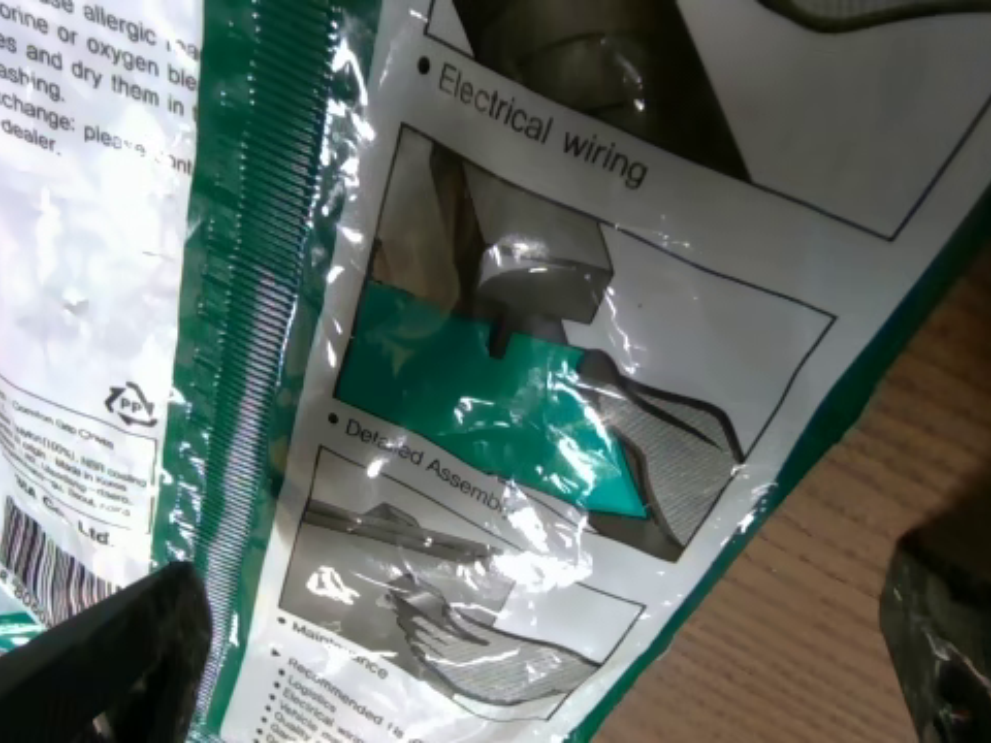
lateral and vertical end effector move to the glossy package seen at (x=440, y=281) - 1.1 cm to the left, 4.7 cm up
fingers to the glossy package seen at (x=440, y=281) forward along the approach axis - 0.7 cm
